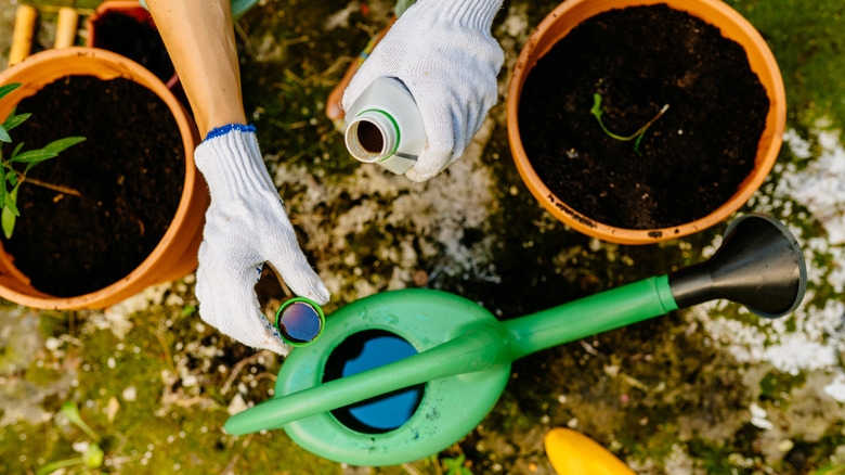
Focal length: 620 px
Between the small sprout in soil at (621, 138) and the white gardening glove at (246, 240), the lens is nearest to the white gardening glove.
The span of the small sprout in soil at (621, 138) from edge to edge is 61 mm.
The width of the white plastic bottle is 73 mm.
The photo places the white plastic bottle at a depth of 448 mm.
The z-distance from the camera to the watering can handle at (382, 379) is 493 mm.
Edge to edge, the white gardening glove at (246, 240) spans 82 mm.
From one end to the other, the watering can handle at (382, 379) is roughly 237 mm.
